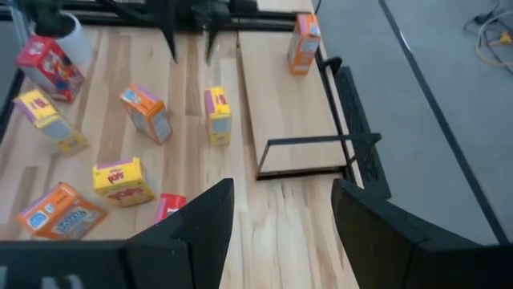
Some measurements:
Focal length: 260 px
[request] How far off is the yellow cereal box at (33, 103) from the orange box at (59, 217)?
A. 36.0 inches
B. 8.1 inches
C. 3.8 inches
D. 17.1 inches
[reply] B
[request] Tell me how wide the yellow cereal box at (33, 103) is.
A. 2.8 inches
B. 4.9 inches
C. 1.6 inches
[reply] C
